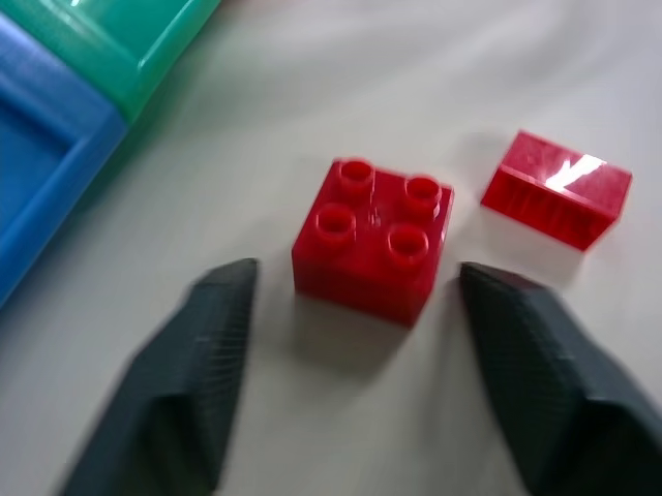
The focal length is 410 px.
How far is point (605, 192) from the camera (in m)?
0.106
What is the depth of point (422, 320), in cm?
10.5
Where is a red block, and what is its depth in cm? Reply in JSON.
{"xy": [368, 245], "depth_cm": 9.4}
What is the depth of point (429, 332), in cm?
10.4
